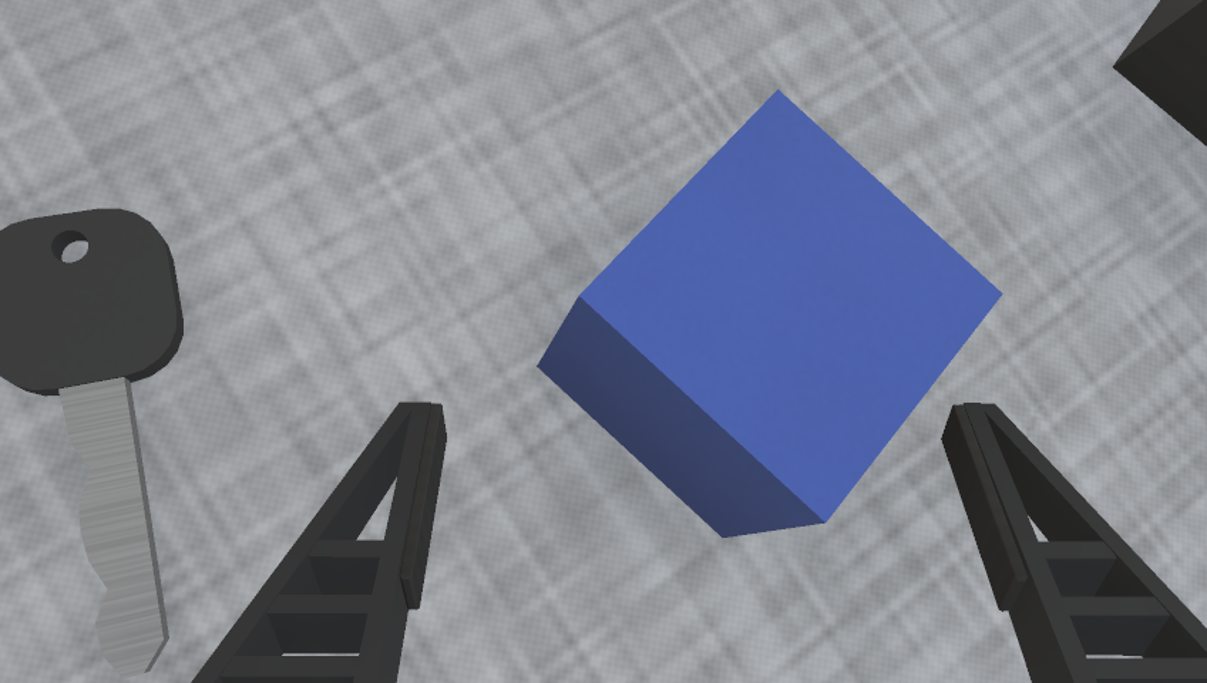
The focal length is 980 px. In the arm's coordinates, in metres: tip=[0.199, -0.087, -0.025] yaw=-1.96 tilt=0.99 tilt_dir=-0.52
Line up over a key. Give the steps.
Key: at (93, 370)
Where the gripper would land if lowered straight down: (652, 444)
Offset right in the picture ~ -0.067 m
Offset up in the picture ~ 0.006 m
Picture right, in the arm's axes = (cos(yaw), sin(yaw)) = (cos(-1.96), sin(-1.96)) = (-0.379, -0.925)
Picture up, in the arm's axes = (-sin(yaw), cos(yaw)) = (0.925, -0.379)
Move = offset right * picture right + offset up * picture up = -0.067 * (-0.379, -0.925) + 0.006 * (0.925, -0.379) = (0.031, 0.060) m
New position = tip + move = (0.199, -0.087) + (0.031, 0.060) = (0.230, -0.027) m
Distance to move = sqrt(0.031**2 + 0.060**2) = 0.068 m
Already lined up (within 0.02 m)? 0.068 >= 0.02, so no
